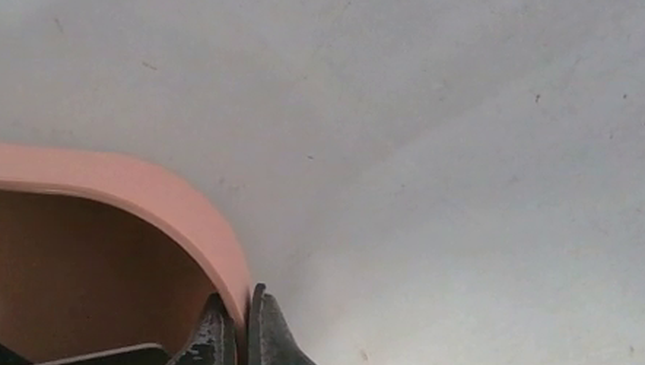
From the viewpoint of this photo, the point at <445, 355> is 172 mm away.
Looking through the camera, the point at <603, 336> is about 173 mm away.
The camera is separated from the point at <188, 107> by 153 mm.
